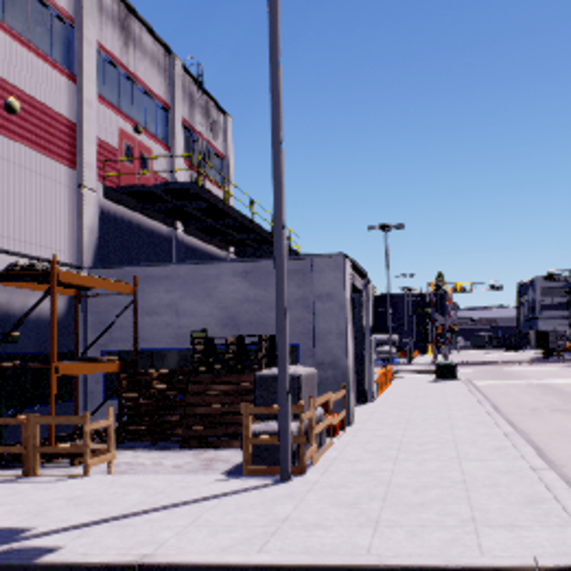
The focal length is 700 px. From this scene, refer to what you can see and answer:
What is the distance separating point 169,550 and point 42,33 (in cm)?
1721

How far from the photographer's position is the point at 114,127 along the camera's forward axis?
81.8 ft

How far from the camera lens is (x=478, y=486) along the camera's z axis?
10917 mm

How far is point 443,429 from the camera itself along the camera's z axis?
59.6 ft

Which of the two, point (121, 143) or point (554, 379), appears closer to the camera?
point (121, 143)

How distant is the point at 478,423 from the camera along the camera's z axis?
19.3m

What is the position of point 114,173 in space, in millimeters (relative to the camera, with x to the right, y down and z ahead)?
(-5513, -3639, 23595)

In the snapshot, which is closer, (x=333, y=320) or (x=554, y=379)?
(x=333, y=320)

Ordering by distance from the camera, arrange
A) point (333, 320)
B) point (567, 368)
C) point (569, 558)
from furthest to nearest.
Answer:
1. point (567, 368)
2. point (333, 320)
3. point (569, 558)

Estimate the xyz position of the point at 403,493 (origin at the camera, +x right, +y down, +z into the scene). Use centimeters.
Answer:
(186, 324, 1070)

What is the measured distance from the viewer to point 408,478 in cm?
1190

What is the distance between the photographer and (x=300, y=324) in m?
20.5

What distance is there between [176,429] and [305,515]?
10.9m

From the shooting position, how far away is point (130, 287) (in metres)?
20.7

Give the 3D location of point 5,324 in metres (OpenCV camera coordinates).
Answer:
(-6.95, 1.01, 18.17)

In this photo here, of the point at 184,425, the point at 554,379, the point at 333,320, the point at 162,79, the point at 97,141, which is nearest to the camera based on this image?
the point at 184,425

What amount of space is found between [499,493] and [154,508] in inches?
204

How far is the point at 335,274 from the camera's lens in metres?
20.2

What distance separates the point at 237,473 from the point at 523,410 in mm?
14734

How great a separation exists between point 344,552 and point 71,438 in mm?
12406

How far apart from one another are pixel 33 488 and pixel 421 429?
9943 millimetres

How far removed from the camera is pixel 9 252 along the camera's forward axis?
18.0 metres

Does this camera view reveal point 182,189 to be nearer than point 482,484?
No
